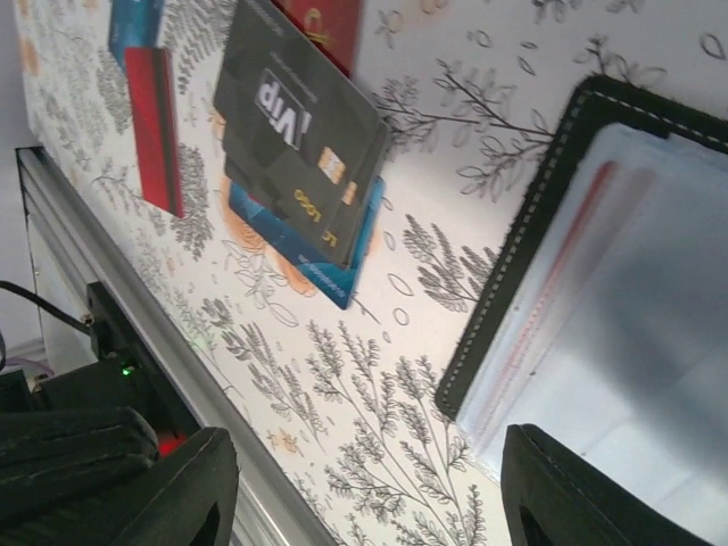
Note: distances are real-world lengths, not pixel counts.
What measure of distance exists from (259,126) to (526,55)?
0.362 feet

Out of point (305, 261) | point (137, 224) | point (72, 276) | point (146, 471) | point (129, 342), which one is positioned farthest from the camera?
point (72, 276)

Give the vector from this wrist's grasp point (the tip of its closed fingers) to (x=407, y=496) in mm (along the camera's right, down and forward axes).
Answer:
(15, 52, 92)

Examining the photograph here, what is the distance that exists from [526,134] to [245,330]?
17.5cm

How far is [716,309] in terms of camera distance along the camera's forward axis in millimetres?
91

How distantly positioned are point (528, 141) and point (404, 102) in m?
0.04

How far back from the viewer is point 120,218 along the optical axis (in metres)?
0.34

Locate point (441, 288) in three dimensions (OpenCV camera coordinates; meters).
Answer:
(0.024, 0.005, 0.151)

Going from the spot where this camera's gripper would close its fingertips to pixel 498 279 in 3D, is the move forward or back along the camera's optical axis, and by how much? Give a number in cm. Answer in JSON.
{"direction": "forward", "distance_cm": 3.7}

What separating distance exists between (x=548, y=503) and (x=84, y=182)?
0.41 m

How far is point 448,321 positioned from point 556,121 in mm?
66

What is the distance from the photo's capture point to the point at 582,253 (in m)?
0.11

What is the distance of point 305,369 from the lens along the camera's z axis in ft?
0.71

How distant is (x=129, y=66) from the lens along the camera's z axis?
27.0 cm

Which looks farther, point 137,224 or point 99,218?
point 99,218

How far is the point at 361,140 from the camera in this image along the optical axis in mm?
155

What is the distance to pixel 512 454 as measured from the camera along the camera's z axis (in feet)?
0.30

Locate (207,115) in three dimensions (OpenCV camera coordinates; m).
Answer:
(-0.072, -0.073, 0.225)

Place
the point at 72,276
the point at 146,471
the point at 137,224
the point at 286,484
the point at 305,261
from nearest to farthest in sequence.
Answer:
the point at 146,471
the point at 305,261
the point at 286,484
the point at 137,224
the point at 72,276

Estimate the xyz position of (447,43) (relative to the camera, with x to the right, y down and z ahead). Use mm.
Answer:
(22, -61, 129)

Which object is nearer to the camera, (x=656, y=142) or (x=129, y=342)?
(x=656, y=142)

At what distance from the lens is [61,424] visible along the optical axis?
74 millimetres

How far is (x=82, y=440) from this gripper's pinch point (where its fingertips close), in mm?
51

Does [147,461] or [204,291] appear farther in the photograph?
[204,291]

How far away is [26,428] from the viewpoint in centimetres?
7.2

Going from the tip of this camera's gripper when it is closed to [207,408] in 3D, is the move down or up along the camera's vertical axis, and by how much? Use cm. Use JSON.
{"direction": "down", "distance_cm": 4.9}

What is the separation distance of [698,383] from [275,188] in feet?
0.50
